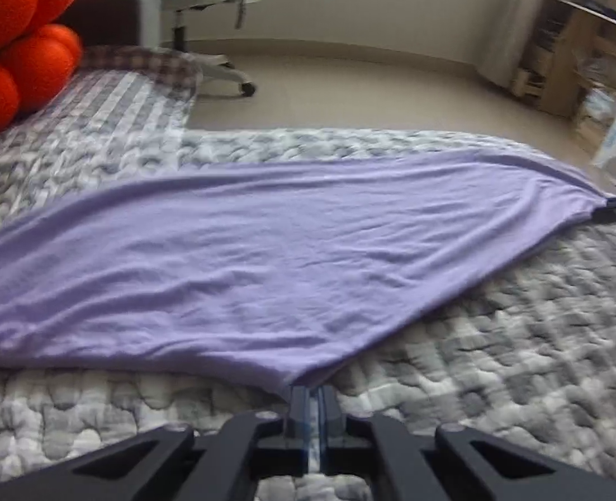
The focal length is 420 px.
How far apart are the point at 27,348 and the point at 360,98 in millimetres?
1679

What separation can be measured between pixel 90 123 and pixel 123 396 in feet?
1.315

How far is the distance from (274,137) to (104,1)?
49.4cm

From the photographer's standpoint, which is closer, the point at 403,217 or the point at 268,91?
the point at 403,217

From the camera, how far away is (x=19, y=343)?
6.67 inches

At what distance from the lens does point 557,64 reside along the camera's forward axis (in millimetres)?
1873

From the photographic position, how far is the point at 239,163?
34.3cm

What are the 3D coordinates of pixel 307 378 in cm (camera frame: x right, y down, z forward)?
(0.0, 5.9, 18.8)

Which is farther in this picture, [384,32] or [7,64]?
[384,32]

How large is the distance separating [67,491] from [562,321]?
282 millimetres

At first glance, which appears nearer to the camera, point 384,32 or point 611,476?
point 611,476

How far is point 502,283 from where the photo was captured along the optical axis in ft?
0.862

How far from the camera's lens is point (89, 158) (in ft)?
1.063

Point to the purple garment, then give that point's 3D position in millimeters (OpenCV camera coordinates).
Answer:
(232, 261), at (-44, 6, 244)

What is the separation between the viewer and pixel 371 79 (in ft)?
6.188

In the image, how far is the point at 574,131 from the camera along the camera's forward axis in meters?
1.779

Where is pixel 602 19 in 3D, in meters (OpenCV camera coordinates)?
(1.632, -1.364, 1.649)

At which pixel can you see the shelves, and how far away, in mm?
[610, 48], 1655 mm

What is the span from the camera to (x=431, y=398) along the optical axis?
19.3 centimetres
